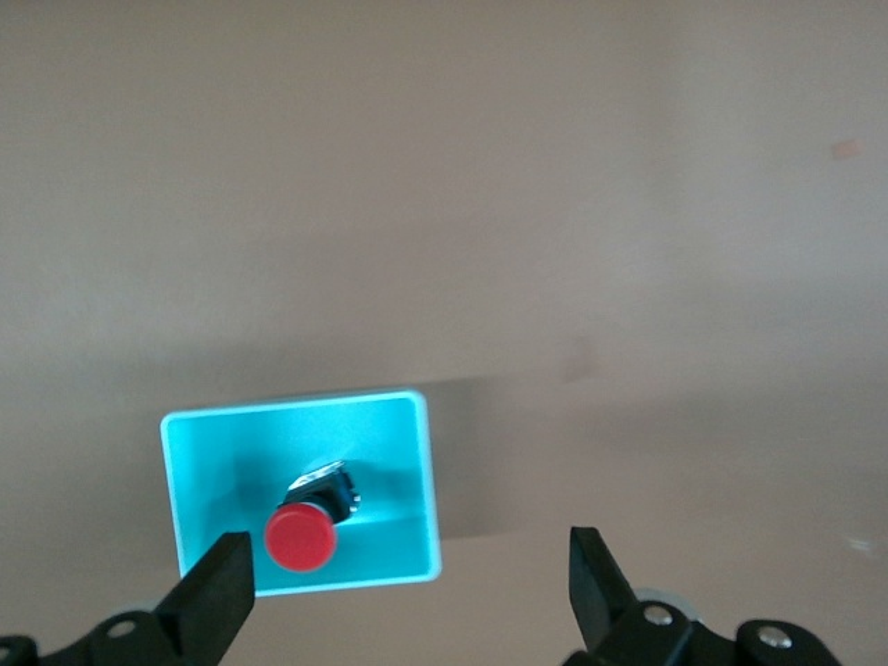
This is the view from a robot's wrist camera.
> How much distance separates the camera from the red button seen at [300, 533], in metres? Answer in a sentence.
The range from the camera to the red button seen at [300, 533] is 0.29 metres.
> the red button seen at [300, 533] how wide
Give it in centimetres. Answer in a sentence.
A gripper closing on the red button seen at [300, 533] needs an opening of about 4 centimetres.
